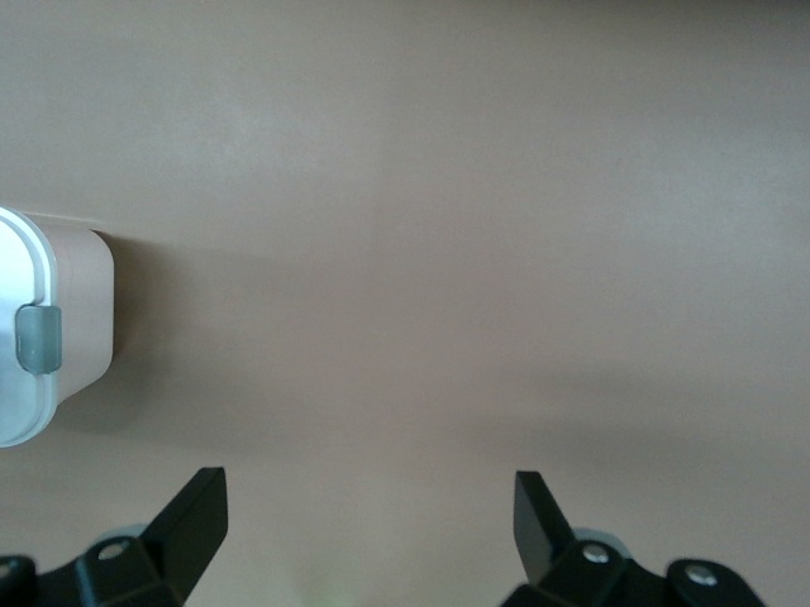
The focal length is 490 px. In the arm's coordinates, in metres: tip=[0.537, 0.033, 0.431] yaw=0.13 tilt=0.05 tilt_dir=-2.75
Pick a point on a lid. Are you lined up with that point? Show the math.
Lid: pixel (29, 312)
Spot straight below the gripper: (413, 308)
Offset right in the picture ≈ -0.346 m
Offset up in the picture ≈ 0.019 m
Picture right, in the arm's axes = (cos(yaw), sin(yaw)) = (cos(0.13), sin(0.13)) = (0.992, 0.130)
Picture up, in the arm's axes = (-sin(yaw), cos(yaw)) = (-0.130, 0.992)
Move = offset right · picture right + offset up · picture up = -0.346 · (0.992, 0.130) + 0.019 · (-0.130, 0.992) = (-0.346, -0.026) m
New position = tip + move = (0.537, 0.033) + (-0.346, -0.026) = (0.191, 0.007) m
Distance to move = √((-0.346)² + (-0.026)²) = 0.347 m
Lined up (within 0.02 m)? 0.347 ≥ 0.02, so no
